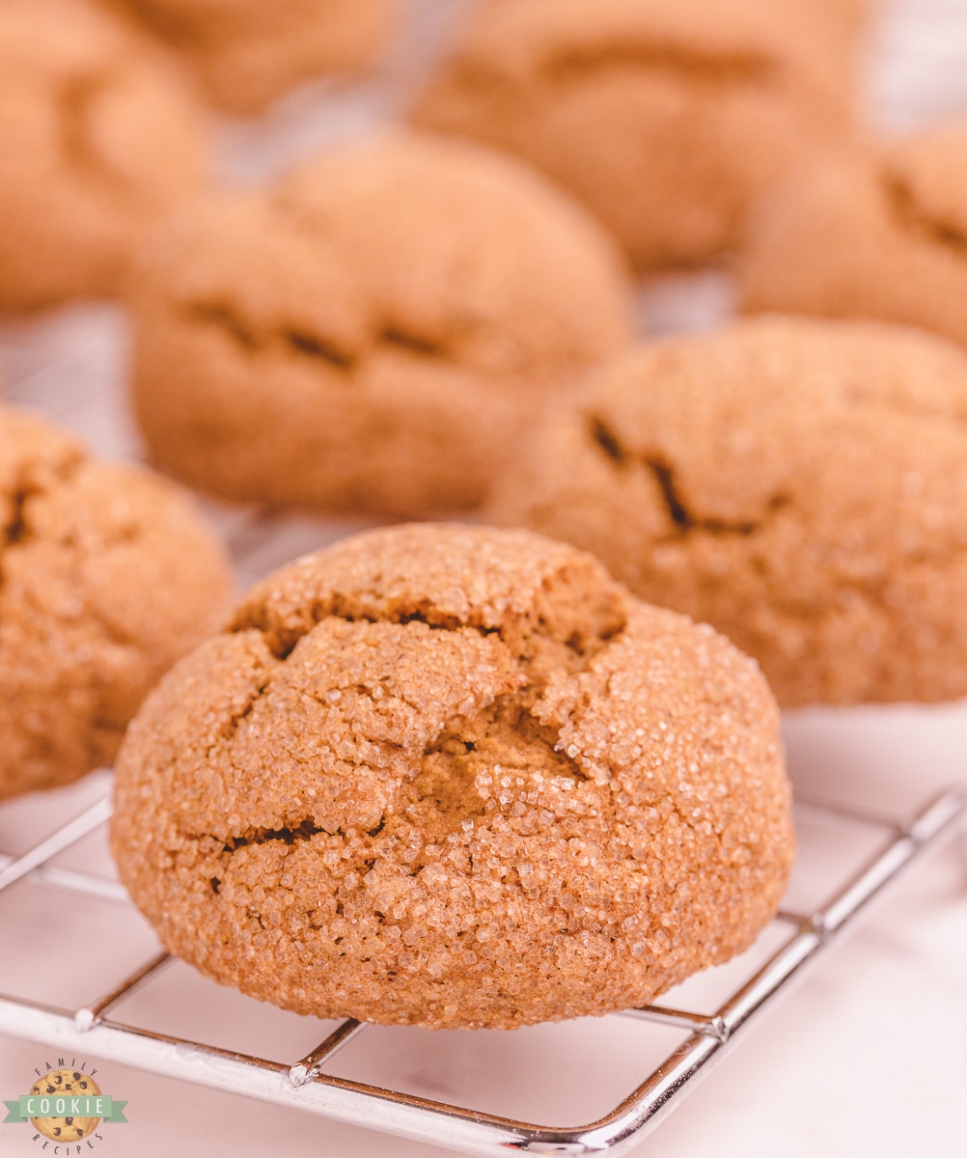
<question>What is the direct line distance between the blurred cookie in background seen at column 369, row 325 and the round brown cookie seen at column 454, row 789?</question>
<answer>around 10.2cm</answer>
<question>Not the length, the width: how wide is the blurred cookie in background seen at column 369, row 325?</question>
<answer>around 5.7cm</answer>
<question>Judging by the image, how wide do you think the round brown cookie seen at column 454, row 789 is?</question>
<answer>around 5.2cm</answer>
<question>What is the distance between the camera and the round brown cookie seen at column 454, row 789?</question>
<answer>around 19.4cm</answer>
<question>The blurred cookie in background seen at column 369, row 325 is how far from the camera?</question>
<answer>around 28.5cm</answer>
